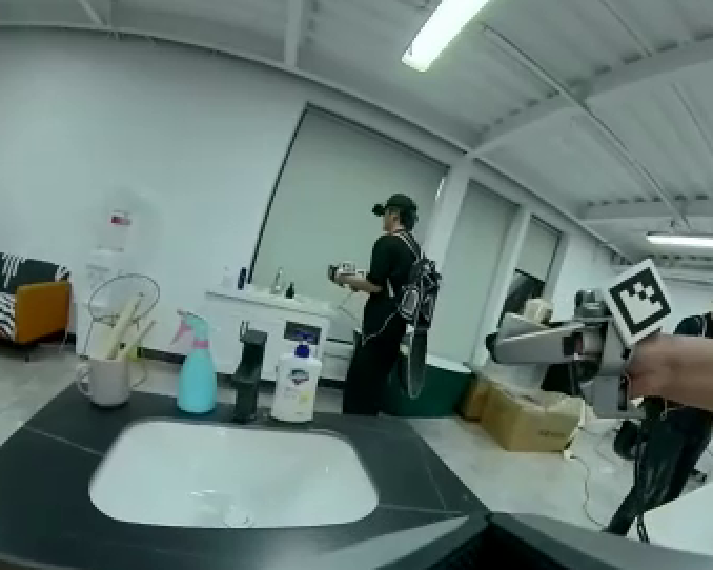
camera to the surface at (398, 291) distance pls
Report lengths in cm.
187.2 centimeters
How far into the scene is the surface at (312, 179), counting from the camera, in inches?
128.5 inches
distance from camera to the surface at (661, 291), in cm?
20.9 centimeters
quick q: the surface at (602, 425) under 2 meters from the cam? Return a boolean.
False
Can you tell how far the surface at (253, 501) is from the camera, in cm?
41.5 centimeters
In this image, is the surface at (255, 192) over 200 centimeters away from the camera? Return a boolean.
True
